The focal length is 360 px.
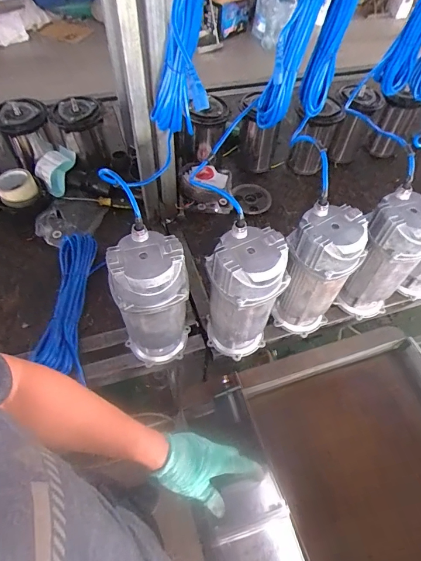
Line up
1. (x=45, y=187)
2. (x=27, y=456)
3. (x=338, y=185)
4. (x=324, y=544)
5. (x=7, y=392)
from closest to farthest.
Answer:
(x=27, y=456) → (x=7, y=392) → (x=324, y=544) → (x=45, y=187) → (x=338, y=185)

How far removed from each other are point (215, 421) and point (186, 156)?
785 mm

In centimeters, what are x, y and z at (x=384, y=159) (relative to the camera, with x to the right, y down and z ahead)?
(63.1, -43.8, 132.0)

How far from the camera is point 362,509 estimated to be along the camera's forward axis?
0.83 metres

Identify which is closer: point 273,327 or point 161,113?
point 161,113

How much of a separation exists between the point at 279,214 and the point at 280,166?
0.25 meters

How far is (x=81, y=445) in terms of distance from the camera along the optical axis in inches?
19.46

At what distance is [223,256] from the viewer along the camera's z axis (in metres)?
0.60

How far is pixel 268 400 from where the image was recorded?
0.92m

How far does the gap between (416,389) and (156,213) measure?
0.80m

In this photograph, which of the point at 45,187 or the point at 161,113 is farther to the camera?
the point at 45,187

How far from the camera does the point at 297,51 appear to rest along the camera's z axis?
0.72 meters

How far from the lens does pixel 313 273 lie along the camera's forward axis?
663mm

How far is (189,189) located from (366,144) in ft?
2.31

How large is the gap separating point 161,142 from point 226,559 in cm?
79.1

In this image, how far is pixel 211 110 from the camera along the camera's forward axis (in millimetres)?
1060

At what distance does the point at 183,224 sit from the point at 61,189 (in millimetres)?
368

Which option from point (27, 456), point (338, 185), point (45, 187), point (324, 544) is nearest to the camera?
point (27, 456)

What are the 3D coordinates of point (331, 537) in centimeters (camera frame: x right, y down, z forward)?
(27.1, 57.4, 81.3)

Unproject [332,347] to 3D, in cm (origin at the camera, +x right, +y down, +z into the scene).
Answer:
(27.7, 15.3, 82.7)

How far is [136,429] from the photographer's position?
0.52m

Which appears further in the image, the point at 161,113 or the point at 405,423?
the point at 405,423

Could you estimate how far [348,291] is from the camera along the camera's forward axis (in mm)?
874
